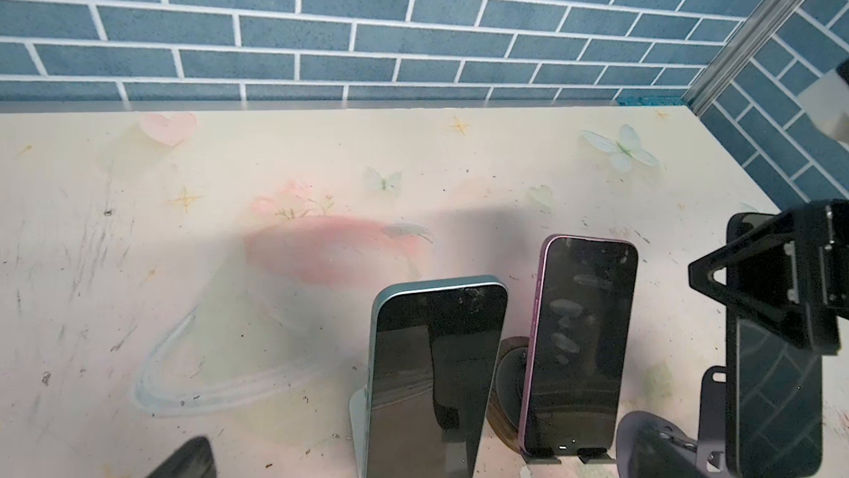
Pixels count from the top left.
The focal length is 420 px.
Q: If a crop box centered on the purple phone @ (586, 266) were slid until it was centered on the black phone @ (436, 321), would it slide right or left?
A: Left.
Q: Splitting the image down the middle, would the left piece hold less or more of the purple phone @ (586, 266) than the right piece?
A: Less.
